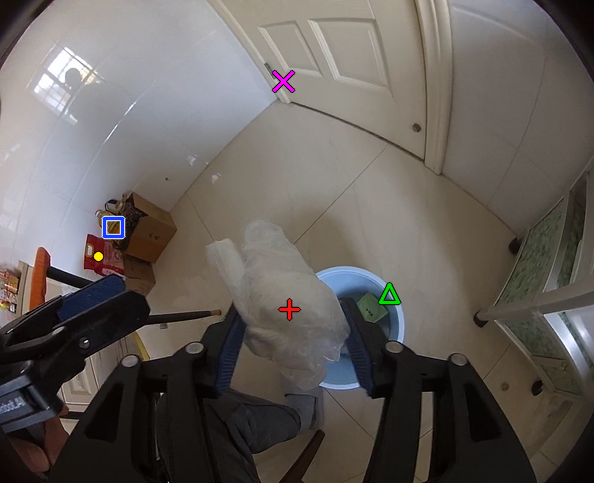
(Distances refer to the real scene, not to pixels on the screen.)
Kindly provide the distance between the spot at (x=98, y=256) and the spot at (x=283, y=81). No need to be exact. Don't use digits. One hundred thirty-eight centimetres.
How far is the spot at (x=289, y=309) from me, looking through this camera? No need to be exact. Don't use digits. Nine centimetres.
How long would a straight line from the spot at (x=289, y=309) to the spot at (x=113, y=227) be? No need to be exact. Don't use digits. One hundred twenty-six centimetres.
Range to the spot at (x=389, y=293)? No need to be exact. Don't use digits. Forty-one centimetres.
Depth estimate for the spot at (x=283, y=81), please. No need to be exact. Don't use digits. Ninety-nine centimetres.
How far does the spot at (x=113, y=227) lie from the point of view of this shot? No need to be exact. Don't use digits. Ninety-three centimetres.
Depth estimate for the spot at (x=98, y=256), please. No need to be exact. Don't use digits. Ninety-three centimetres.
